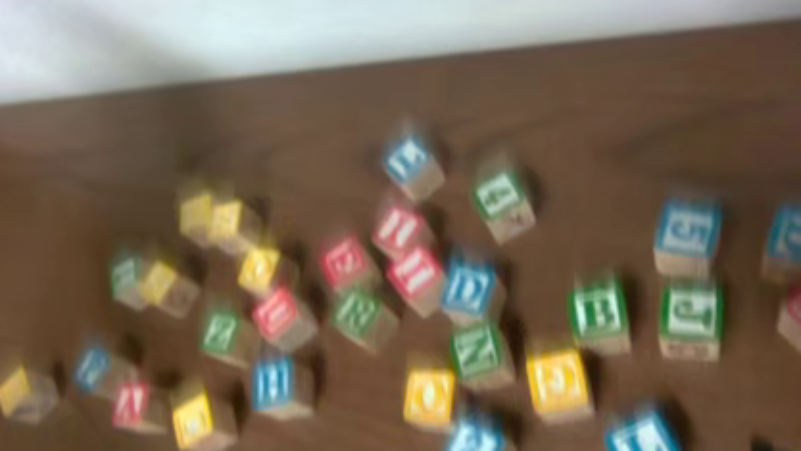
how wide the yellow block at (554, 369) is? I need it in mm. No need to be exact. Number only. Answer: 29
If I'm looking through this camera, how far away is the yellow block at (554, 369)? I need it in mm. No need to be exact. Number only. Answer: 346
